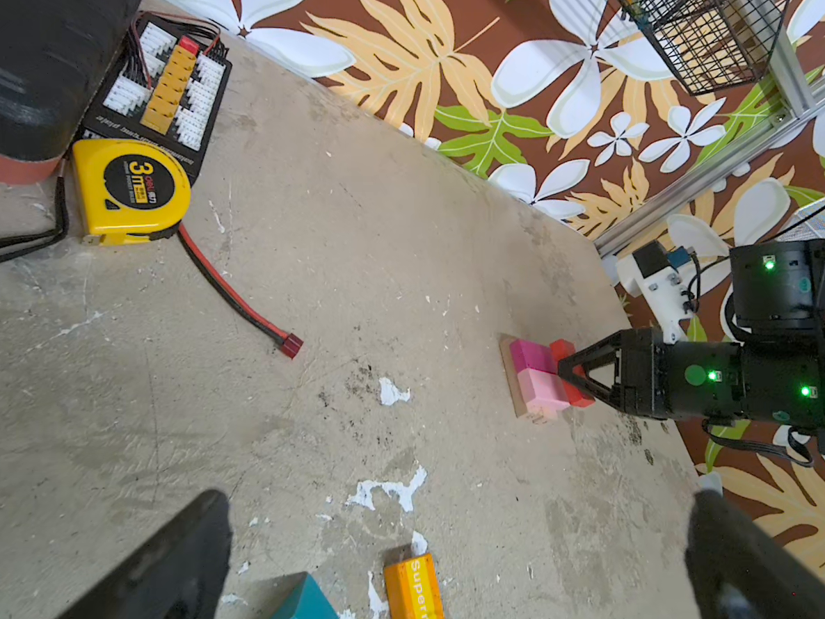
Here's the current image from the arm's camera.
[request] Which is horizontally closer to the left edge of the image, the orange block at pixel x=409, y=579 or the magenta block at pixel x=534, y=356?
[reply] The orange block
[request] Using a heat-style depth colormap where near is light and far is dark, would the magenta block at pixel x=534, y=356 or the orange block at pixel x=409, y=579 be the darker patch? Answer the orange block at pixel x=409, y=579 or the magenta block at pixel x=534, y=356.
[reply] The magenta block
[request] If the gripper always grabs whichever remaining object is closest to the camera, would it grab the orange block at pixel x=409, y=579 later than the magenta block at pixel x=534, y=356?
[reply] No
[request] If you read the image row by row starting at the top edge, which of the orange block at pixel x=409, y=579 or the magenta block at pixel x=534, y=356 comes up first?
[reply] The magenta block
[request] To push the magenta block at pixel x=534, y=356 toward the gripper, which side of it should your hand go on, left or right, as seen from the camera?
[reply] Right
